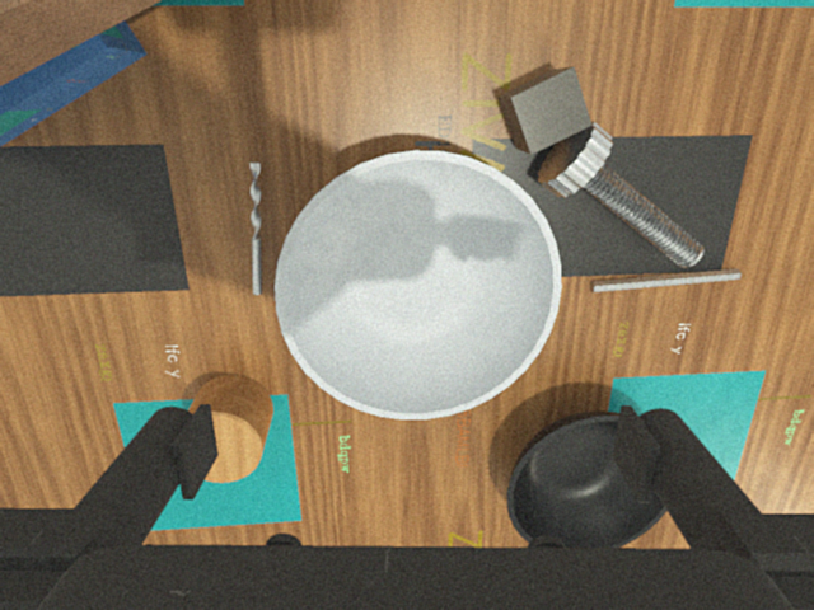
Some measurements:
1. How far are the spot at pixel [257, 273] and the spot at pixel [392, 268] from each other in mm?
approximately 56 millimetres
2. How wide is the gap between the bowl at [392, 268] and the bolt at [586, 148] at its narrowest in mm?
approximately 12 millimetres
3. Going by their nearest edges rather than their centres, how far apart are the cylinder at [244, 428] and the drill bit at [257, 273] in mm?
approximately 42 millimetres
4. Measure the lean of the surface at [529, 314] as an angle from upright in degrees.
approximately 29°
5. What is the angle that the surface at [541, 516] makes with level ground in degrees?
approximately 55°
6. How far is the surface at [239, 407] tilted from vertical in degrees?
approximately 0°
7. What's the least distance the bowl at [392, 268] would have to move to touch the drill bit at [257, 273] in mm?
approximately 21 millimetres
